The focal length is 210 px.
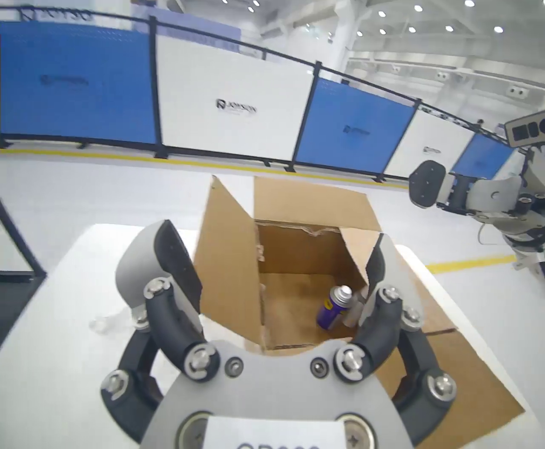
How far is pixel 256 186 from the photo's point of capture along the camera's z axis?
443 mm

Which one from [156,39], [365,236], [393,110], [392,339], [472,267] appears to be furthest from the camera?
[393,110]

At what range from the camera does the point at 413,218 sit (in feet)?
7.868

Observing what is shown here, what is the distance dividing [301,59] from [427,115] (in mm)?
1866

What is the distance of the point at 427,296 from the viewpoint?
1.106ft

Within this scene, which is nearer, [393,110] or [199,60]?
[199,60]

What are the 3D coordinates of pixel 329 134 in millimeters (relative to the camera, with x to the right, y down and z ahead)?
(642, -1113, 2485)

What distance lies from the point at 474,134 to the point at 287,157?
300.6 cm

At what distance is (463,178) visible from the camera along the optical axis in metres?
0.234

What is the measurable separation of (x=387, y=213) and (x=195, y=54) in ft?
8.195

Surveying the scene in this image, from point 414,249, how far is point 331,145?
155.4cm

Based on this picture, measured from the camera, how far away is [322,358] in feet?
0.209

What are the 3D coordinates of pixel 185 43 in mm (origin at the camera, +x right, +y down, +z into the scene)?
(-786, -1540, 1629)

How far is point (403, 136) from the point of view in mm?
2717

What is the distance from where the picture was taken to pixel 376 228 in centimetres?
46.9

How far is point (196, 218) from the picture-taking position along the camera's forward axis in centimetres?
150.8

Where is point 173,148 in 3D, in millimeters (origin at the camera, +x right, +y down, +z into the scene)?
(-1102, -814, 2123)

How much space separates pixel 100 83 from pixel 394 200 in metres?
3.342

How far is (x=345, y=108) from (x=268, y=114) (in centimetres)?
90.9

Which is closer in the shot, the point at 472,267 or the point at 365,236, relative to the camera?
the point at 365,236

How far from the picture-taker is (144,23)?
1459mm

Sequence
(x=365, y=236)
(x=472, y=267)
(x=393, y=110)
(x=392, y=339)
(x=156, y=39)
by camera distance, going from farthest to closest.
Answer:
(x=393, y=110) → (x=472, y=267) → (x=156, y=39) → (x=365, y=236) → (x=392, y=339)

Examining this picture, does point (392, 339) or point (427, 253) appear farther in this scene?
point (427, 253)
